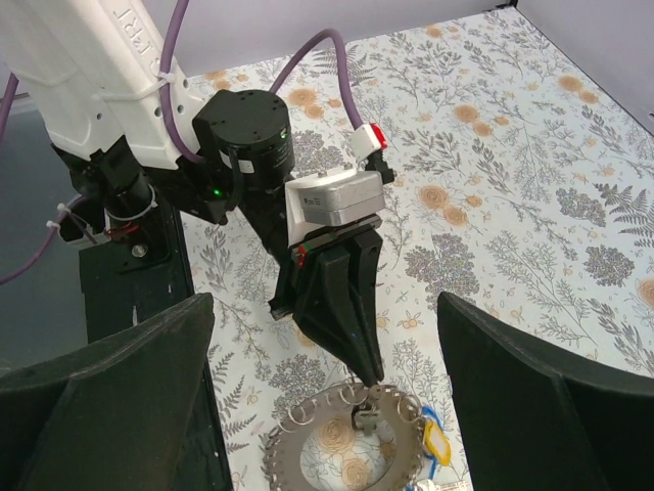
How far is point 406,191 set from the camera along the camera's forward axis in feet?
1.828

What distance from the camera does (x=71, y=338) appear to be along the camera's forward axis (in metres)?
0.457

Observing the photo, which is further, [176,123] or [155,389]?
[176,123]

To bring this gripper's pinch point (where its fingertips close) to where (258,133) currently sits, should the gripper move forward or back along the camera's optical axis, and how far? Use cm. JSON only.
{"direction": "forward", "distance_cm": 12.4}

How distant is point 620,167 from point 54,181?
0.825 meters

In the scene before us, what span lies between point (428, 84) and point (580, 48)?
292 mm

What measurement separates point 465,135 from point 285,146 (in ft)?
1.361

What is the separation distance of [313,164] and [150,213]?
23.2 cm

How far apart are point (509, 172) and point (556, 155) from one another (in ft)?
0.273

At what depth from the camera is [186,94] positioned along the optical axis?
313 mm

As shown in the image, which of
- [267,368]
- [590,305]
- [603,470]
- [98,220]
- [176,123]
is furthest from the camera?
[98,220]

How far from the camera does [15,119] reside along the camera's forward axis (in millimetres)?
645

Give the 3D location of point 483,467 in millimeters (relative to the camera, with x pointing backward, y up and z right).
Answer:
(-104, -57, 41)

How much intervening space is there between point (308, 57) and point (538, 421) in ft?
2.434

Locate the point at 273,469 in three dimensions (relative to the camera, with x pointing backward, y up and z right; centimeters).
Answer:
(-37.0, -20.3, -5.0)

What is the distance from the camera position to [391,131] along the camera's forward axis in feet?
2.025

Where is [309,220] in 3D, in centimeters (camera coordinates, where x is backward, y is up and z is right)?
(-26.1, 1.9, -1.2)

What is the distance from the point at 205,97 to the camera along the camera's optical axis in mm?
662

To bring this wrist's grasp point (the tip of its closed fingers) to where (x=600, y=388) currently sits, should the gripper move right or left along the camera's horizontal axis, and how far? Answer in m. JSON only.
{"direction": "right", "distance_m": 0.044}

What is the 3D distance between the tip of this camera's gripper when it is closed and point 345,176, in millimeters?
113

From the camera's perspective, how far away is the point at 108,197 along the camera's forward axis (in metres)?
0.468

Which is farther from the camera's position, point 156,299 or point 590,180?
point 590,180

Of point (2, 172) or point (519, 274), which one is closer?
point (519, 274)

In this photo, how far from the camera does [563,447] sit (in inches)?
2.69

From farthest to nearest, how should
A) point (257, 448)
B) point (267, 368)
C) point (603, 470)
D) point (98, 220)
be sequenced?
point (98, 220)
point (267, 368)
point (257, 448)
point (603, 470)

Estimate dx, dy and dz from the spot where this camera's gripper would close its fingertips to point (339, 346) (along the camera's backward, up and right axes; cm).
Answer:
(-17.3, -5.8, 1.1)

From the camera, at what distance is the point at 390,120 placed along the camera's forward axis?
2.064ft
